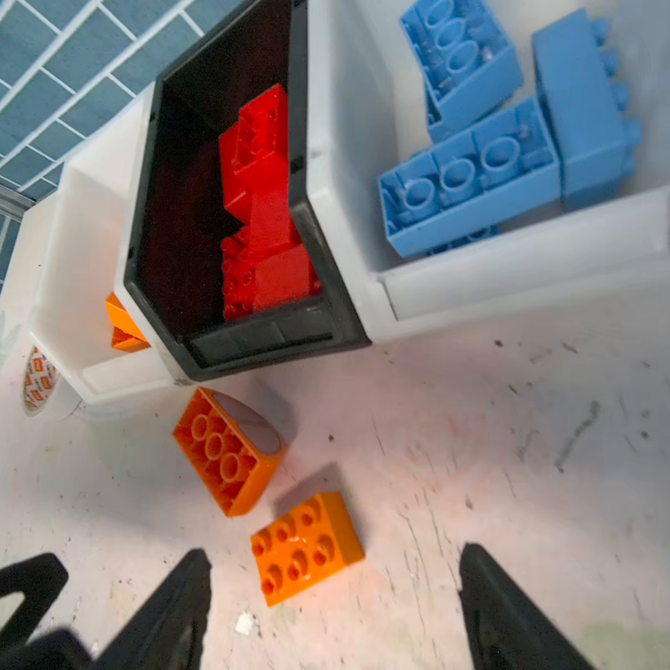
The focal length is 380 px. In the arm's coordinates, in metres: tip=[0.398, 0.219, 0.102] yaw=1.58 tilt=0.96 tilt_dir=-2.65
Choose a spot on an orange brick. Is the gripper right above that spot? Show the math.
Orange brick: pixel (306, 545)
Going straight down, the gripper lands at: (438, 535)
Gap right in the picture ~ -0.056 m
Gap up in the picture ~ -0.006 m
Picture right, in the arm's axes = (cos(yaw), sin(yaw)) = (cos(1.58), sin(1.58)) = (-0.009, 1.000)
Picture up, in the arm's axes = (-sin(yaw), cos(yaw)) = (-1.000, -0.009)
Move = gap right * picture right + gap up * picture up = -0.056 * (-0.009, 1.000) + (-0.006) * (-1.000, -0.009) = (0.007, -0.056) m
Goal = tip + move = (0.398, 0.219) + (0.007, -0.056) = (0.405, 0.163) m
Length of the move = sqrt(0.007**2 + (-0.056)**2) = 0.056 m
Lined up (within 0.02 m)? 0.056 >= 0.02, so no
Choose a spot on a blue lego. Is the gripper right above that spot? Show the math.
Blue lego: pixel (462, 47)
Going straight down, the gripper lands at: (438, 535)
Gap right in the picture ~ 0.047 m
Gap up in the picture ~ 0.181 m
Picture right, in the arm's axes = (cos(yaw), sin(yaw)) = (cos(1.58), sin(1.58)) = (-0.009, 1.000)
Picture up, in the arm's axes = (-sin(yaw), cos(yaw)) = (-1.000, -0.009)
Move = gap right * picture right + gap up * picture up = 0.047 * (-0.009, 1.000) + 0.181 * (-1.000, -0.009) = (-0.181, 0.045) m
Goal = tip + move = (0.398, 0.219) + (-0.181, 0.045) = (0.217, 0.264) m
Length of the move = sqrt((-0.181)**2 + 0.045**2) = 0.187 m
Lined up (within 0.02 m)? 0.187 >= 0.02, so no
